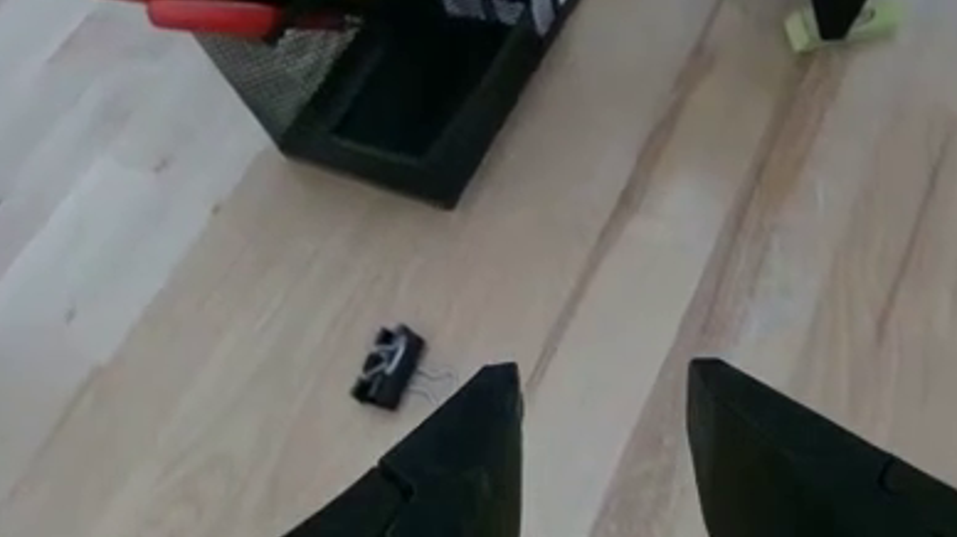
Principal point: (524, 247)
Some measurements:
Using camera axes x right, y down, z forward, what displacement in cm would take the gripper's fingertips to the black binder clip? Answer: [-6.1, 2.1, 21.8]
